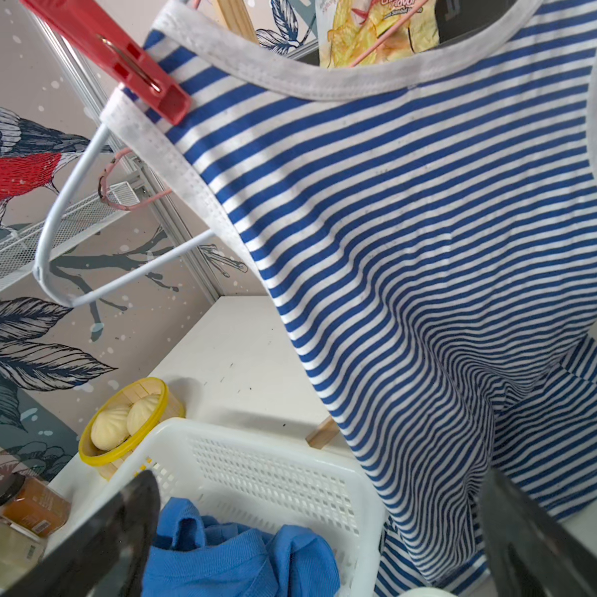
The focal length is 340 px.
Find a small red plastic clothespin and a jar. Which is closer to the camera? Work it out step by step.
Small red plastic clothespin: at (80, 21), depth ~ 11.4 cm
Jar: at (24, 500), depth ~ 50.5 cm
Compare the depths: 11.4 < 50.5
Closer to the camera: small red plastic clothespin
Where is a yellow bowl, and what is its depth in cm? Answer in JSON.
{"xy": [107, 461], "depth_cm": 53.6}
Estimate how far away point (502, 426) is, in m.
0.40
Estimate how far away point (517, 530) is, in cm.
7.3
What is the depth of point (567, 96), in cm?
19.8
